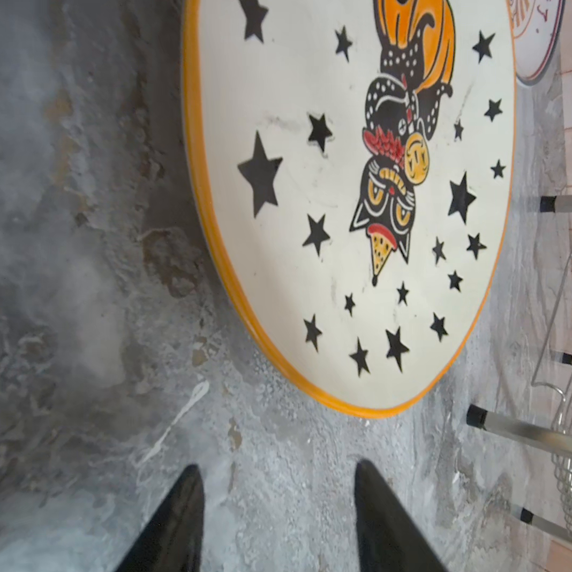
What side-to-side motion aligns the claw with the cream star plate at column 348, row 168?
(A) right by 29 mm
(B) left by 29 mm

A

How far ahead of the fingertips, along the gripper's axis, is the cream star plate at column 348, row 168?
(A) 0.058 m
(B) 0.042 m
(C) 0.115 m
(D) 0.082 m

D

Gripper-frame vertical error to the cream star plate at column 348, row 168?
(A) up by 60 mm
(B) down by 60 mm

A

